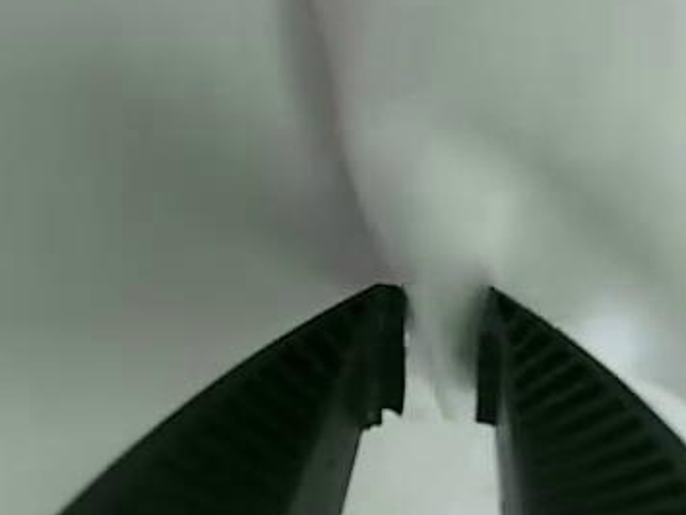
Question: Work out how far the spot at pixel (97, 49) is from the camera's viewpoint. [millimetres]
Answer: 120mm

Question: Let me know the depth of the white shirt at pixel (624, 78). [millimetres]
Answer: 116mm

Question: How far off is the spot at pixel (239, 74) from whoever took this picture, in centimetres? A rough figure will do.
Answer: 12cm

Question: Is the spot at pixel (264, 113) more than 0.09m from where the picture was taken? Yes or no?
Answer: yes

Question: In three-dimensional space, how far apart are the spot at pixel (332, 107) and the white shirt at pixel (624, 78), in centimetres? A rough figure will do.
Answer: 4cm

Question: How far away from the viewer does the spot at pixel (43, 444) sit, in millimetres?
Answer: 140mm

